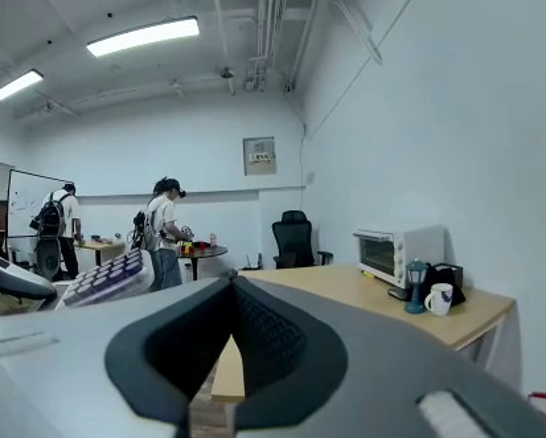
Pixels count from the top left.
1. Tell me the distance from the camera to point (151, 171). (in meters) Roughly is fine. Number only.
2.5
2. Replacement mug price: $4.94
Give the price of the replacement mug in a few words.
$4.94
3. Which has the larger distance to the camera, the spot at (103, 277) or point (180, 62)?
point (180, 62)
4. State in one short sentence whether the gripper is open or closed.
The gripper looks closed, with its dark fingers meeting at the tips.
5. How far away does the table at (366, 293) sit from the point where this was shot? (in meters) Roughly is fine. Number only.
0.9
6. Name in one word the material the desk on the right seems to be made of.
Wood
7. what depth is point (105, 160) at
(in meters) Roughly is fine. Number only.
2.4
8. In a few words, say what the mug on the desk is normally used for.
Holding drinks
